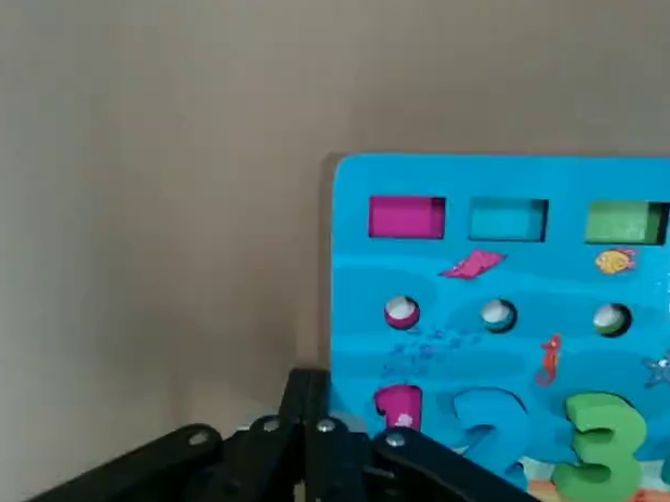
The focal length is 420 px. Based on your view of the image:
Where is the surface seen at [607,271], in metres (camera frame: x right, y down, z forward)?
(0.087, 0.006, 0.132)

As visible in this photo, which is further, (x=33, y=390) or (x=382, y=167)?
(x=33, y=390)

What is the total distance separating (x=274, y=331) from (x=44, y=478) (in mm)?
121

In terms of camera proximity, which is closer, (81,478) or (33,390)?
(81,478)

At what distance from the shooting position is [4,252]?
157mm

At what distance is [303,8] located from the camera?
13.4 cm

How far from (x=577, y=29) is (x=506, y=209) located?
59 millimetres

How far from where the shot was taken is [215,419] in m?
0.163

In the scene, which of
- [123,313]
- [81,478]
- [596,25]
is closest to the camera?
[81,478]

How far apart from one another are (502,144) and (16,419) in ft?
0.705

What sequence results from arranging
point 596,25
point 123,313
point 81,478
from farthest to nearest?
point 123,313
point 596,25
point 81,478

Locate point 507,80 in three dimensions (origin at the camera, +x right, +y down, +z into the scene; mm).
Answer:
(55, -54, 133)

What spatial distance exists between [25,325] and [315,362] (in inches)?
4.50

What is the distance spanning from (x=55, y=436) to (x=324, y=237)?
0.457 feet

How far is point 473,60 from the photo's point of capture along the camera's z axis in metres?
0.133

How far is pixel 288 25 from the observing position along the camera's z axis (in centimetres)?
13.5

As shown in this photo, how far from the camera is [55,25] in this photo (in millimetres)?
141

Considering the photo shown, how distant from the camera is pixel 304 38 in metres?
0.135

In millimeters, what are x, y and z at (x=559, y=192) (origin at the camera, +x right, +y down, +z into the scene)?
(69, -18, 129)

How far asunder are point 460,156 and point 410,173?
1.6 centimetres

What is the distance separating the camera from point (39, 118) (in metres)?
0.147

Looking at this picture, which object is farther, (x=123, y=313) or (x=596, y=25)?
(x=123, y=313)

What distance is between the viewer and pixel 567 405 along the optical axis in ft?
0.459
